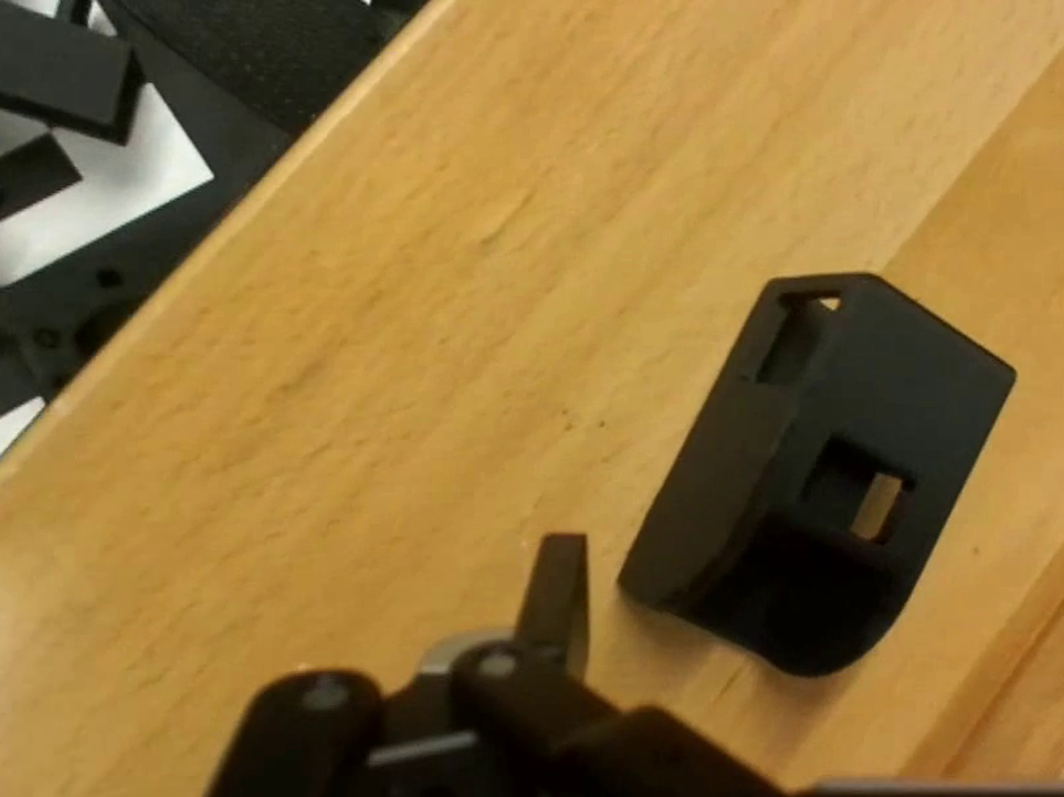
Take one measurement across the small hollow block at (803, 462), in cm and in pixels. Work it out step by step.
Actual size ≈ 5.9 cm
Endpoints: (701, 411), (939, 530)
Apparent size = √((939 − 701)² + (530 − 411)²) = 266 px
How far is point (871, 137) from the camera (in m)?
0.234
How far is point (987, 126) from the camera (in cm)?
24.5
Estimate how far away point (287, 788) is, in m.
0.092
